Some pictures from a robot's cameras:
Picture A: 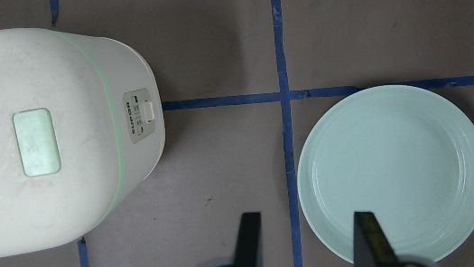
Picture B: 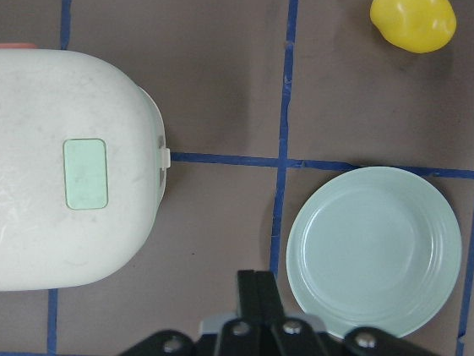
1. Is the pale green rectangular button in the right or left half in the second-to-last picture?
Left
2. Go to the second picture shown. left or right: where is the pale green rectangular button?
Left
